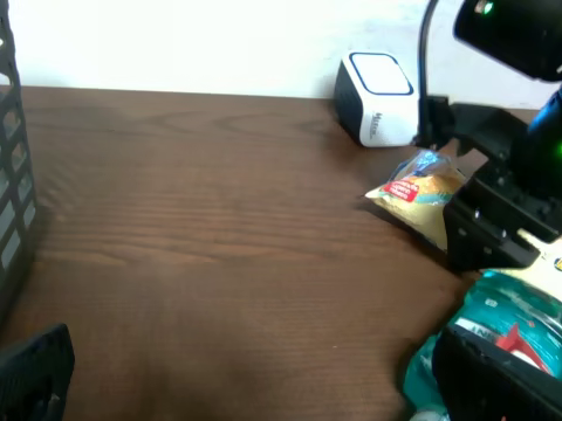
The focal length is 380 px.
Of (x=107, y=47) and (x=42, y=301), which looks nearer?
(x=42, y=301)

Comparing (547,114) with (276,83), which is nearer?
(547,114)

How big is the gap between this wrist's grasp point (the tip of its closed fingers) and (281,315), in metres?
0.188

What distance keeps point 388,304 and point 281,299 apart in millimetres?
83

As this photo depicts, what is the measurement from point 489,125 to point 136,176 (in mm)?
319

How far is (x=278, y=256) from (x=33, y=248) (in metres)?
0.198

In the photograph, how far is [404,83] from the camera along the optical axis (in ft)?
1.620

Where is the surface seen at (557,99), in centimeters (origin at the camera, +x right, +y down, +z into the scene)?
(17.1, -6.9, 24.8)

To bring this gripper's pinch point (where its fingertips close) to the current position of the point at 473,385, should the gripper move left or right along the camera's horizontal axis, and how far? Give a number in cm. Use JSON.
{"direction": "right", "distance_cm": 4.9}

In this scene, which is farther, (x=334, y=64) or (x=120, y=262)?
(x=334, y=64)

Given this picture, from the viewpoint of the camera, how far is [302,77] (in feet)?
1.911

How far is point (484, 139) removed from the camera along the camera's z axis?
29.2 centimetres

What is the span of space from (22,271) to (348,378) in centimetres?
23.6

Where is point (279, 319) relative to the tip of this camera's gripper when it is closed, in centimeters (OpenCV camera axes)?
(0.7, 4.5, 17.9)

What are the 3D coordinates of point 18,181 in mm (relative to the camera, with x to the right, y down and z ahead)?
(-164, -18, 223)

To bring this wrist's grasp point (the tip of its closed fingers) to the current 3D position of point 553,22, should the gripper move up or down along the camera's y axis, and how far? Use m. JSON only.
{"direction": "up", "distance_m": 0.135}

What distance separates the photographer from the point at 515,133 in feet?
0.953

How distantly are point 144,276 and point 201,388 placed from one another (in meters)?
0.099

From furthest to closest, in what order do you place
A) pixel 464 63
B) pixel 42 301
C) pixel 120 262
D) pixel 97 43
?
pixel 464 63 > pixel 97 43 > pixel 120 262 > pixel 42 301

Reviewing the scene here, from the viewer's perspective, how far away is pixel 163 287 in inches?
11.01

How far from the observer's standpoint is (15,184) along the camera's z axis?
0.218 metres

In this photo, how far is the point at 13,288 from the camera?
0.237 m

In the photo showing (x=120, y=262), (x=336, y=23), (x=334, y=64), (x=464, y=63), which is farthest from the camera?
(x=464, y=63)

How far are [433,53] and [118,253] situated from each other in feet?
1.799

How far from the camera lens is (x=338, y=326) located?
0.278 m

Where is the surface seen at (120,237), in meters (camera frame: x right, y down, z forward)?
(-0.136, 0.023, 0.311)

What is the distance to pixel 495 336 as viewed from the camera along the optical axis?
233 mm
